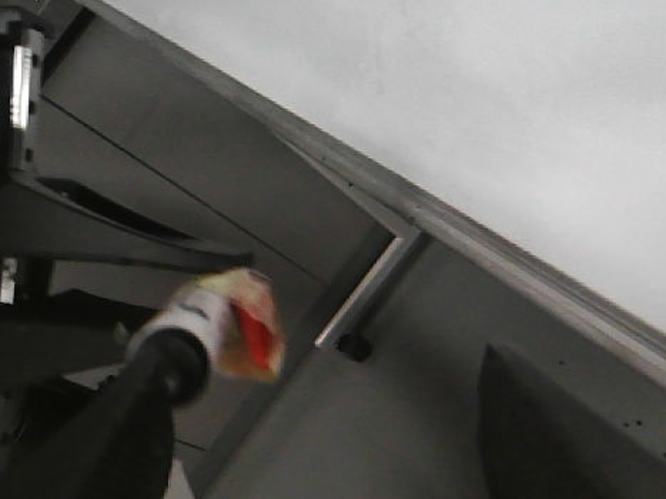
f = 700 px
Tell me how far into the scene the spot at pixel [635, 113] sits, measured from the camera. Maybe 21.6 centimeters.
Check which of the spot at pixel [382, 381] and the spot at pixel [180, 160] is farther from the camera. The spot at pixel [382, 381], by depth.
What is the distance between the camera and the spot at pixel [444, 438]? Around 129.6 centimeters.
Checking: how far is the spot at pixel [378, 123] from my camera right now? The spot at pixel [378, 123] sits about 34.7 centimeters away.
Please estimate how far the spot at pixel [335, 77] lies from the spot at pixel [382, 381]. They're about 110.8 centimeters apart.
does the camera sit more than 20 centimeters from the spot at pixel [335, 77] Yes.
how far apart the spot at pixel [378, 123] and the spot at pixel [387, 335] Approximately 113.3 centimeters.
